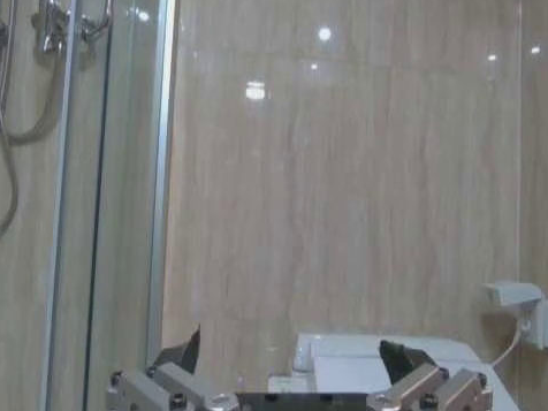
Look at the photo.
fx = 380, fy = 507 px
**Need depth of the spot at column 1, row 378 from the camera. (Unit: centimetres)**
93.1 cm.

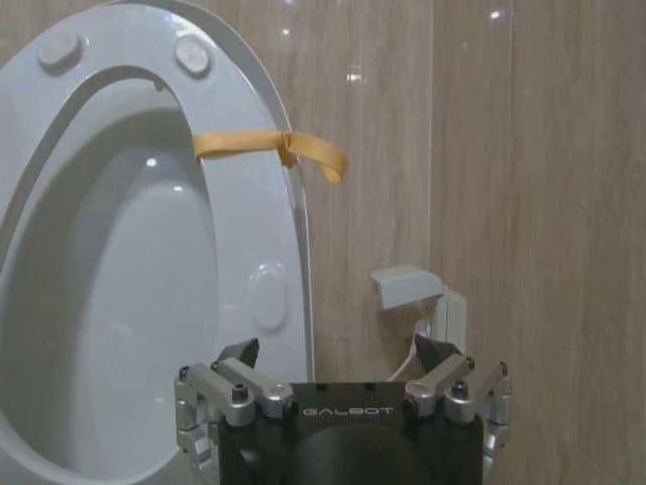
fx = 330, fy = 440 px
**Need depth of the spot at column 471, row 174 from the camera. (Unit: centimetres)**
59.2 cm.

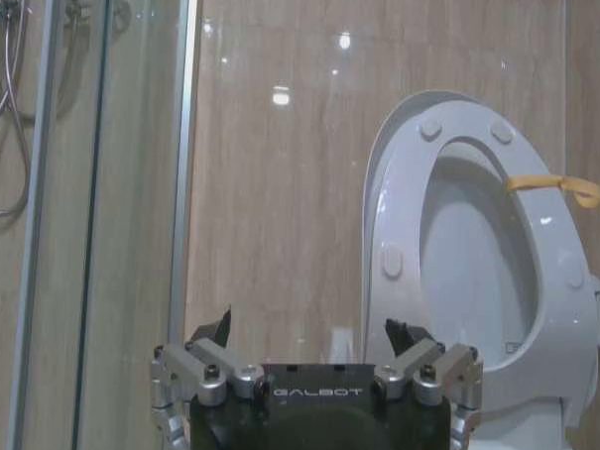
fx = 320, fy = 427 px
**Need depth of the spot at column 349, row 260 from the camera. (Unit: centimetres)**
86.3 cm.

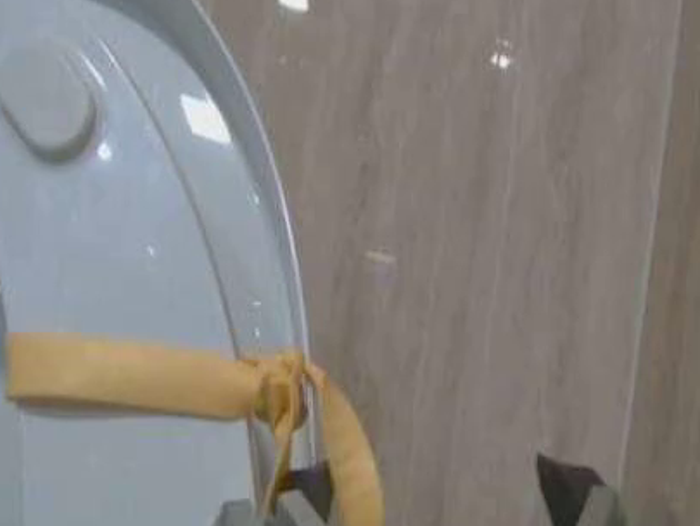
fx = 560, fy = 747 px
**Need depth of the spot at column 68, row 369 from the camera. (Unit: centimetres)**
19.2 cm.

